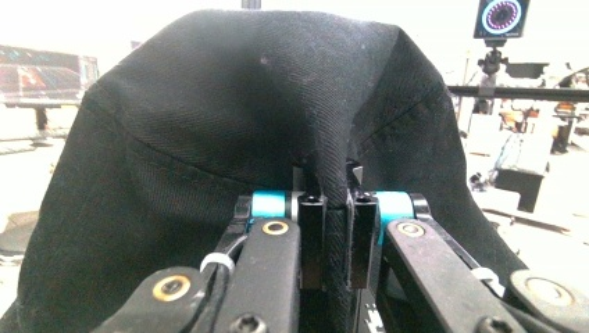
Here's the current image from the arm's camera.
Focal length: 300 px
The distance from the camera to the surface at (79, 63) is 1.707 m.
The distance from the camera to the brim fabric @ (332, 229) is 0.086 m.
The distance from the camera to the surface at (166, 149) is 0.107 m.
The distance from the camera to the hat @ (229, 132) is 0.116 m.
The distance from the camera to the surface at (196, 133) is 0.116 m.
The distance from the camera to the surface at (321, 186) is 0.088 m.
